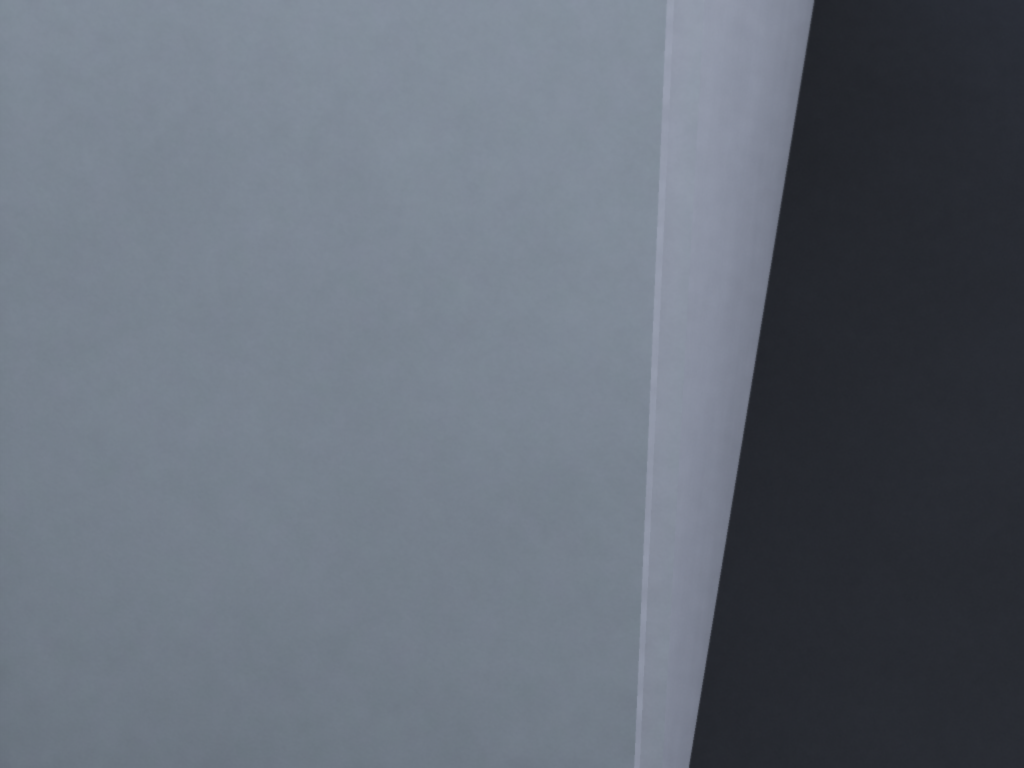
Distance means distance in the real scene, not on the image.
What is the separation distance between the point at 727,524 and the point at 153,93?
0.229 metres

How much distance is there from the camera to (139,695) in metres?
0.325

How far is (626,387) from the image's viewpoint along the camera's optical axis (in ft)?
0.887

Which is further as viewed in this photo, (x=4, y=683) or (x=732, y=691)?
(x=732, y=691)

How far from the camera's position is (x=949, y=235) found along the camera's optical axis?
549 mm

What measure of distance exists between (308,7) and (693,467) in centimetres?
10.6

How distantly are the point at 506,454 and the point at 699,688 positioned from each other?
14.6 centimetres

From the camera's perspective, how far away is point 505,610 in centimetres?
29.9

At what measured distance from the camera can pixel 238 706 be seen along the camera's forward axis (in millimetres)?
322

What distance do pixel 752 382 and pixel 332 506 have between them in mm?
224

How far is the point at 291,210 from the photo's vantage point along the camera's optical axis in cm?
26.3

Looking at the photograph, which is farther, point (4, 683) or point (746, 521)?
point (746, 521)

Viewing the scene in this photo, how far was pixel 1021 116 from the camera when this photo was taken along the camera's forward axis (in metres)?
0.596

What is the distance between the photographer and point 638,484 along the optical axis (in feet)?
0.918

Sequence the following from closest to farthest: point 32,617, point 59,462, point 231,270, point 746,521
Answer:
point 231,270 → point 59,462 → point 32,617 → point 746,521

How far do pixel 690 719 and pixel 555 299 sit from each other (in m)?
0.150

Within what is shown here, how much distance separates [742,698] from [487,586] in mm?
137

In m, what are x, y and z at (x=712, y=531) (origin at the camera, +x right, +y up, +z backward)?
(0.038, -0.028, -0.396)

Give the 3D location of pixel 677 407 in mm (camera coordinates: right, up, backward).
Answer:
(22, -3, -281)

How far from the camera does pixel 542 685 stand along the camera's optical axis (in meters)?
0.307

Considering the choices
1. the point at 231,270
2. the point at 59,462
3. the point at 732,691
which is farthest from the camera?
the point at 732,691

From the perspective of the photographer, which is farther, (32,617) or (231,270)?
(32,617)

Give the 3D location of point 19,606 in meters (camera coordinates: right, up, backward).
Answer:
(-0.074, -0.034, -0.318)
